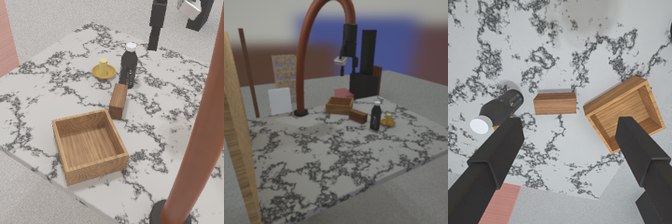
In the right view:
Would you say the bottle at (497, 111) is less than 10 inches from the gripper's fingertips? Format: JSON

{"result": true}

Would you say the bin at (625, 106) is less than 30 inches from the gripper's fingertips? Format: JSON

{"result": true}

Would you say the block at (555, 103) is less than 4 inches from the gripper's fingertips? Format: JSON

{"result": false}

